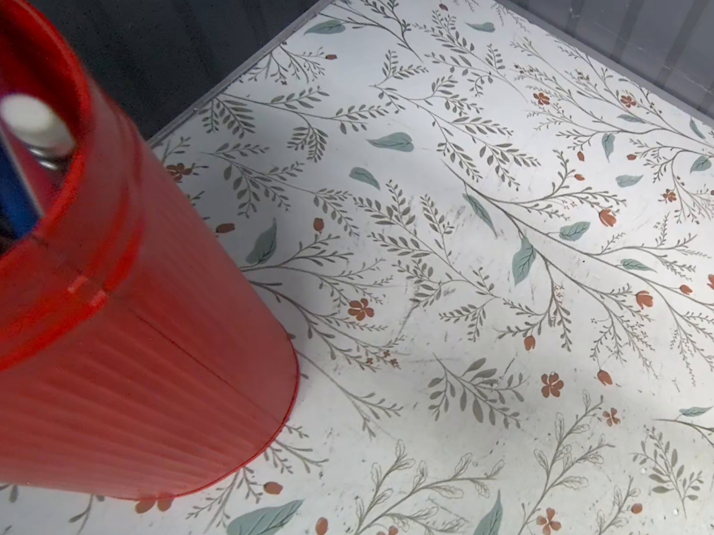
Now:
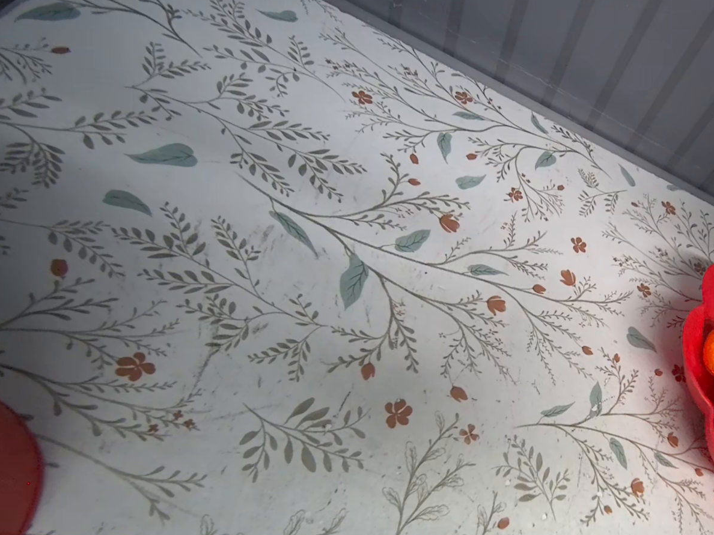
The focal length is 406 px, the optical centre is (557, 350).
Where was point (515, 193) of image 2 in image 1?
[670, 195]
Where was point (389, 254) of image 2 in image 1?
[554, 241]
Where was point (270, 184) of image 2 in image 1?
[464, 171]
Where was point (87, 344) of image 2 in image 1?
[331, 286]
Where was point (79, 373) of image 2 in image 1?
[325, 308]
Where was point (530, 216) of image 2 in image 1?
[682, 218]
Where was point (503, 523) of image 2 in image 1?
[636, 508]
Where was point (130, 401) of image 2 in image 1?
[355, 336]
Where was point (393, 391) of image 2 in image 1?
[549, 364]
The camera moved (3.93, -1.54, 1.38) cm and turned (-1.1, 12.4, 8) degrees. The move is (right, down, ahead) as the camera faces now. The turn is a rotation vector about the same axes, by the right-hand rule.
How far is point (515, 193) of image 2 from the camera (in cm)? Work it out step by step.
Same point in image 1: (670, 195)
Lens distortion: small, but non-square pixels can throw off triangulation
Depth: about 36.6 cm
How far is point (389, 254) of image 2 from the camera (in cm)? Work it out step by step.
Same point in image 1: (554, 241)
Lens distortion: small
With the camera's turn undone = (554, 241) rotated by (1.1, -12.4, -8) degrees = (448, 237)
Disparity in x = 448 - 389 = 59 px
Pixels from centre = 448 - 557 = -109 px
Depth = (focal length * move right - pixels from centre * move ahead) / disparity = (406 * 3.93 - (-109) * 1.38) / 59 = (1595.58 - (-150.42)) / 59 = 1746 / 59 = 29.6 cm
